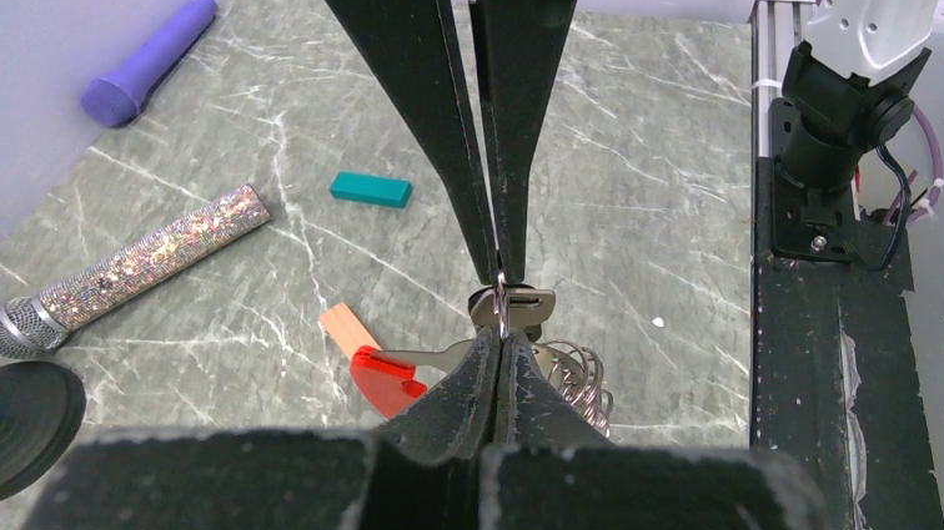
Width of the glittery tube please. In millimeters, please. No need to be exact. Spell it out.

Thirty-eight millimetres.

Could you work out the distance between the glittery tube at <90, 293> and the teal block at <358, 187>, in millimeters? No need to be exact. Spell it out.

Two hundred thirty-seven millimetres.

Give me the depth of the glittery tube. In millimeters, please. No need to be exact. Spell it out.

Four hundred forty-three millimetres.

